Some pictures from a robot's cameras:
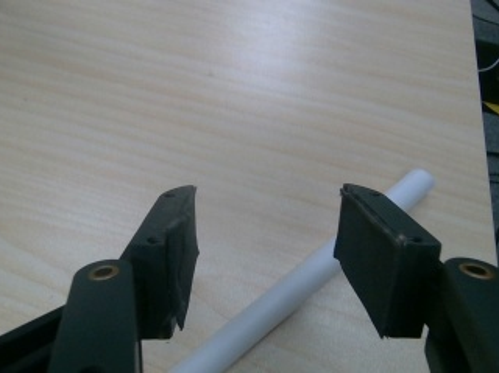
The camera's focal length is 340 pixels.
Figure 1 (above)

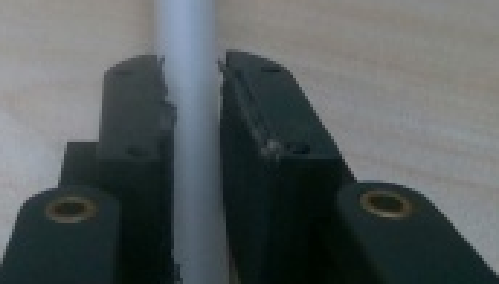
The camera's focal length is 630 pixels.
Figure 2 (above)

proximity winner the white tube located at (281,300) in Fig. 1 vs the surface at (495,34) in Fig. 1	The white tube located at (281,300) in Fig. 1
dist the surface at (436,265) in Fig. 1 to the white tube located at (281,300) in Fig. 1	7.1cm
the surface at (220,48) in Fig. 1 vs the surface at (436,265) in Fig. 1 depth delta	13.9cm
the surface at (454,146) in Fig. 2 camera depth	12.9cm
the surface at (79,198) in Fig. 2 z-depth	6.9cm
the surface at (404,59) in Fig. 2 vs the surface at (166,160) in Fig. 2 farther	The surface at (404,59) in Fig. 2
